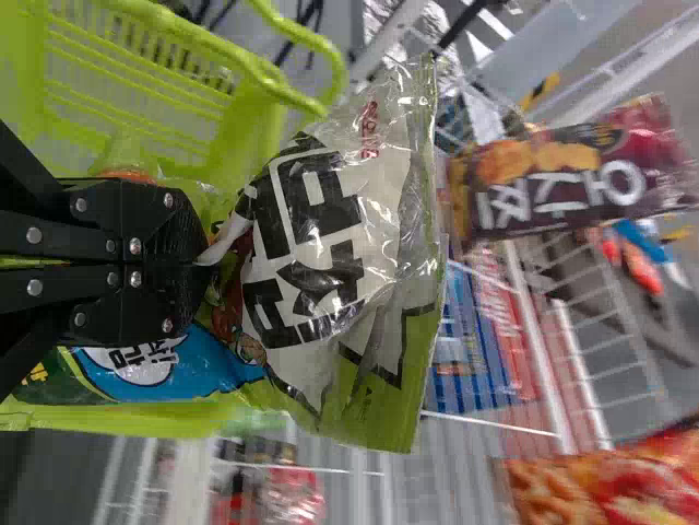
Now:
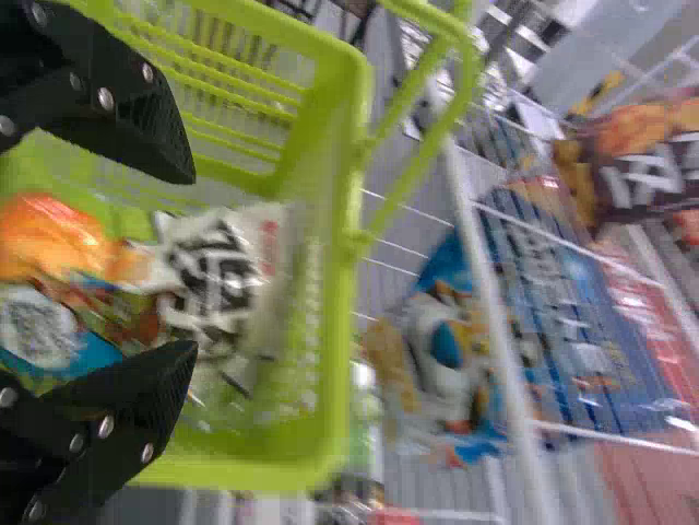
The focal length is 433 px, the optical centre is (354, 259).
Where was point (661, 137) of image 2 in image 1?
[521, 173]
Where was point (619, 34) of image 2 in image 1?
[561, 39]
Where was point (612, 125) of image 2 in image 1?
[491, 155]
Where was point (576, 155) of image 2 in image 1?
[462, 177]
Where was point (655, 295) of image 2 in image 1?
[512, 300]
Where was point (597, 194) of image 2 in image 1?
[473, 214]
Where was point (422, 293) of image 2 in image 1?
hidden
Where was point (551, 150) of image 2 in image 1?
[446, 168]
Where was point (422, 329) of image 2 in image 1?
hidden
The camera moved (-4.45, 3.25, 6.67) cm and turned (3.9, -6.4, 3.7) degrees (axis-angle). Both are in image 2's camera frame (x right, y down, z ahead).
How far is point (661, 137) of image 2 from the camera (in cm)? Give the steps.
In image 1: (521, 173)
Lens distortion: small
Corrected for the turn = (521, 173) rotated by (-3.9, 6.4, -3.7) degrees = (571, 187)
Shift in x = 571 − 661 = -90 px
Pixels from centre = 571 − 354 = 217 px
Depth = (focal length × move right − pixels from centre × move ahead) / shift = (433 × (-4.45) − 217 × 6.67) / (-90) = (-1926.85 − 1447.39) / (-90) = -3374.24 / (-90) = 37.5 cm
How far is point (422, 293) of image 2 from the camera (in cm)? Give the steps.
In image 1: hidden, so can't triangulate
Estimated depth ≈ 50.9 cm
